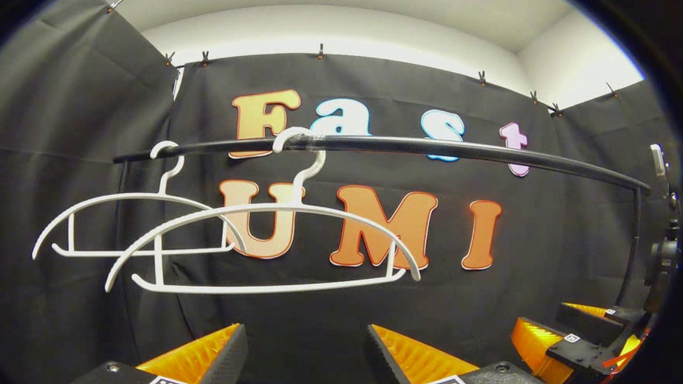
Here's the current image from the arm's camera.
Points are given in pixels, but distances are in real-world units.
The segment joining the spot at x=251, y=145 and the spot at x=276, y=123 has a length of 0.74 metres.
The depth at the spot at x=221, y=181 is 0.96 metres.
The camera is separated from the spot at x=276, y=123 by 0.99 metres.
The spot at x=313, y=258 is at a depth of 0.90 metres.
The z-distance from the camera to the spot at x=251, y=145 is 0.31 metres.
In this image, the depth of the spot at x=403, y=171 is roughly 0.90 metres.
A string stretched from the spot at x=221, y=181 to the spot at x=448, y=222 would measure 0.92 metres.
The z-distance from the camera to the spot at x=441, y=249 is 0.85 metres.
